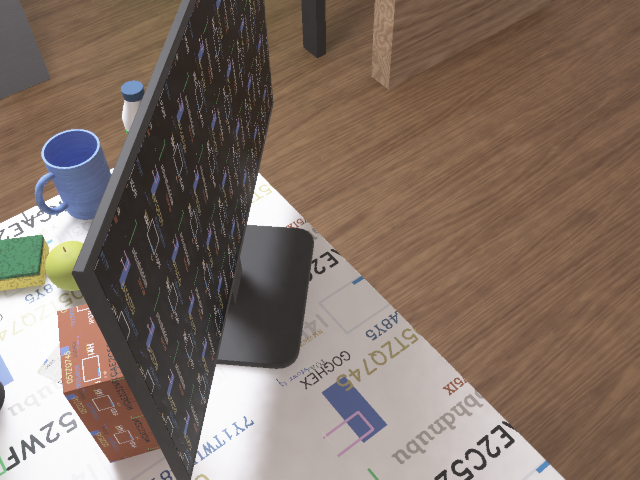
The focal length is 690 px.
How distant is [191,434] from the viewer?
0.664m

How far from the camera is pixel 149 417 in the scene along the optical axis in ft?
1.783

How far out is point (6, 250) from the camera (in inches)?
36.49

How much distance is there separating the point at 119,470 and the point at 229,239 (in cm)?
28.4

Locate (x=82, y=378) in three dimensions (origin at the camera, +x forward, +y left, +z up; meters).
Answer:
(0.645, 0.223, -0.130)

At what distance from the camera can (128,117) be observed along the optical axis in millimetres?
958

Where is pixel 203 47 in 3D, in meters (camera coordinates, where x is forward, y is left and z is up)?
(0.613, 0.104, 0.172)

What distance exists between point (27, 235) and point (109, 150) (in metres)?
1.068

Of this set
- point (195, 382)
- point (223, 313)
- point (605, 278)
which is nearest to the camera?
point (195, 382)

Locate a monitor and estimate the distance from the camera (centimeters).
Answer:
[195,229], 62.8 centimeters

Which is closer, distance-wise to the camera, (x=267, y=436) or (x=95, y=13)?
(x=267, y=436)

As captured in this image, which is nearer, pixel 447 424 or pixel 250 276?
pixel 447 424

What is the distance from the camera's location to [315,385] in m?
0.826

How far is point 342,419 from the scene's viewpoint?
31.41 inches

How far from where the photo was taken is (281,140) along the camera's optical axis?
6.606 ft

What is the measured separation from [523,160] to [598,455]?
856mm

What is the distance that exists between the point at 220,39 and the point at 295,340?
0.375 meters

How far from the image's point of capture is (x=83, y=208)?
38.55 inches
